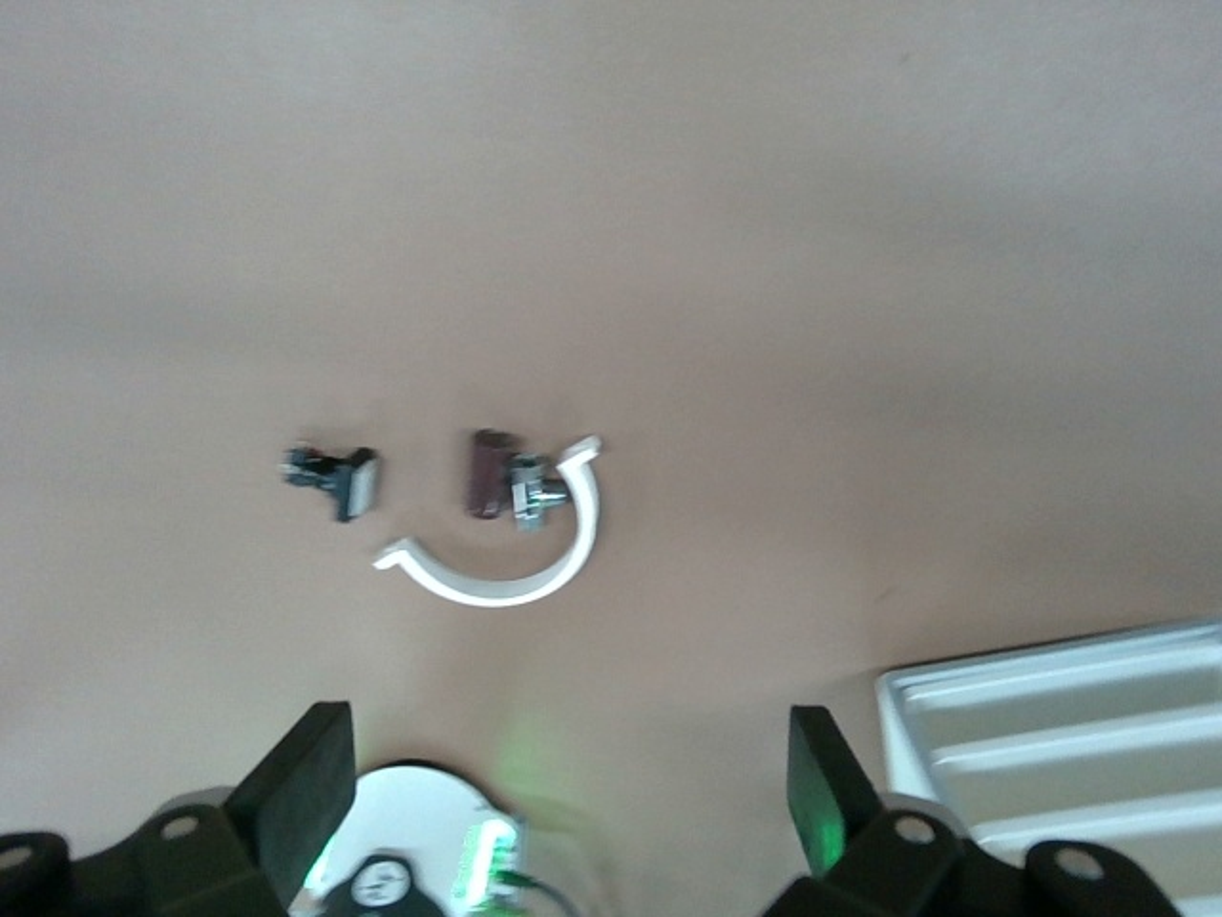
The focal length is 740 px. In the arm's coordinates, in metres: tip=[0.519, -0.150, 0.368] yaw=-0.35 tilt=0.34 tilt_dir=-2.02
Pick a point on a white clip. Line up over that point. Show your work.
White clip: pixel (501, 593)
Spot straight below the gripper: (618, 328)
Error right in the image ≈ -0.097 m
Error up in the image ≈ -0.212 m
Image right, in the arm's axes = (cos(yaw), sin(yaw)) = (cos(-0.35), sin(-0.35)) = (0.939, -0.343)
Image up, in the arm's axes = (-sin(yaw), cos(yaw)) = (0.343, 0.939)
Move = error right · image right + error up · image up = -0.097 · (0.939, -0.343) + (-0.212) · (0.343, 0.939) = (-0.164, -0.166) m
New position = tip + move = (0.519, -0.150) + (-0.164, -0.166) = (0.355, -0.316) m
Length of the move = √((-0.164)² + (-0.166)²) = 0.233 m
Lined up before moving (within 0.02 m)? 0.233 ≥ 0.02, so no
